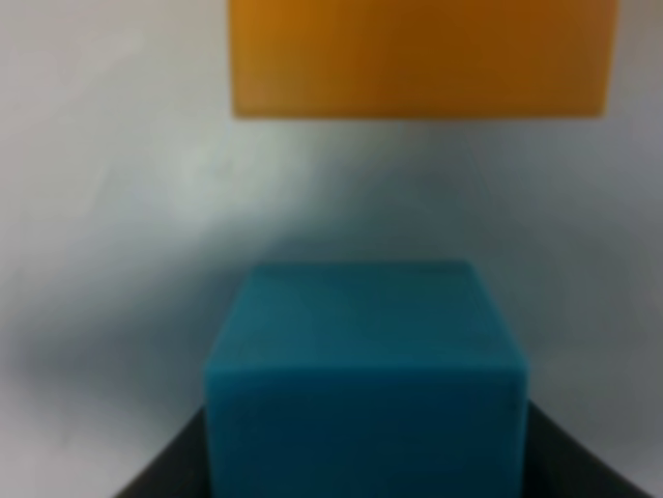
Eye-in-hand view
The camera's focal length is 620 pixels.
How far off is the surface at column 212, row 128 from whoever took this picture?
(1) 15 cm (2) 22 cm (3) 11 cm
(3) 11 cm
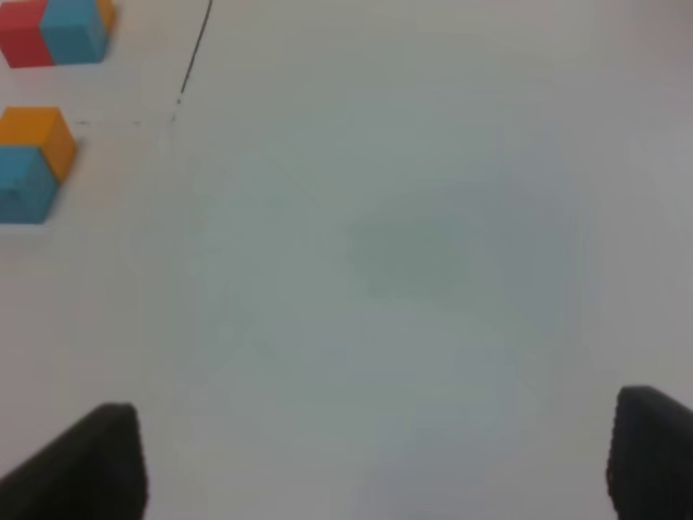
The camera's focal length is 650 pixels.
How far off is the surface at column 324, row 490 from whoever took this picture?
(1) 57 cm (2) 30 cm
(2) 30 cm
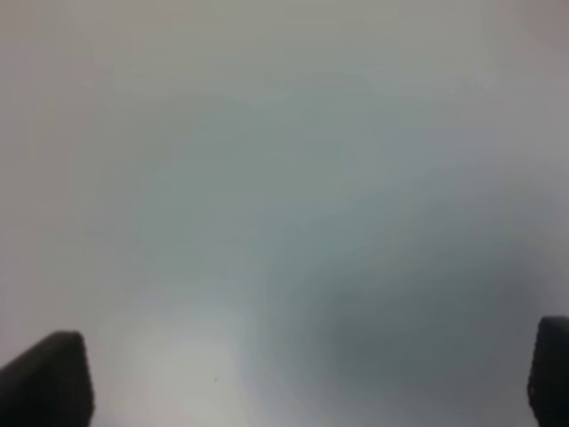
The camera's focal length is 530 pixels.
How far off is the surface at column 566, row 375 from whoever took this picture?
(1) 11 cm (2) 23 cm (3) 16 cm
(1) 11 cm
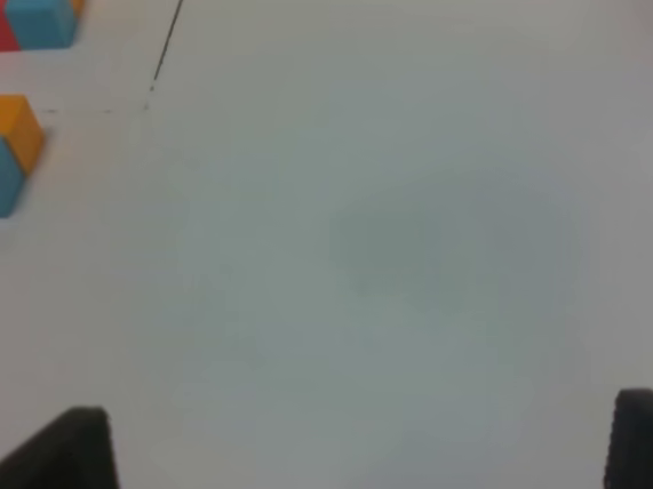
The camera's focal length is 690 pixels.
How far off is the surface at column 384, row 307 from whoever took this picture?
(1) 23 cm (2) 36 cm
(2) 36 cm
